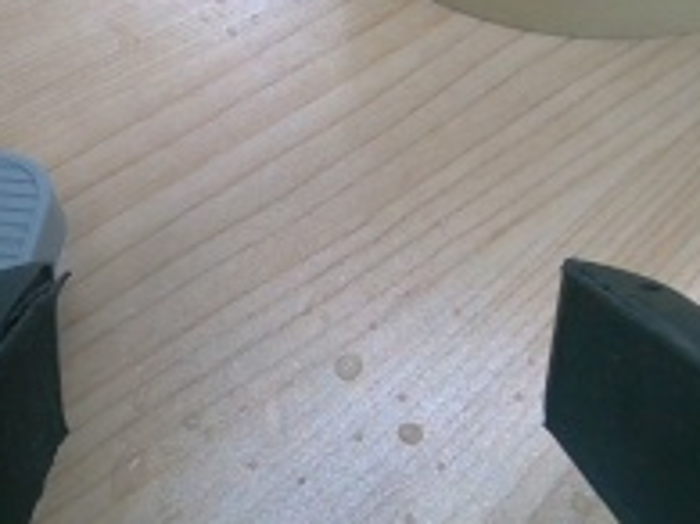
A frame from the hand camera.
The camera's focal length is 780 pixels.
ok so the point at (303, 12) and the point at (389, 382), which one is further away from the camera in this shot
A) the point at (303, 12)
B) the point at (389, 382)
A
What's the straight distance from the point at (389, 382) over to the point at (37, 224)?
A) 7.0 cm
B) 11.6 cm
A
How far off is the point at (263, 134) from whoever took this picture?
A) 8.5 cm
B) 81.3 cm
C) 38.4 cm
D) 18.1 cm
D
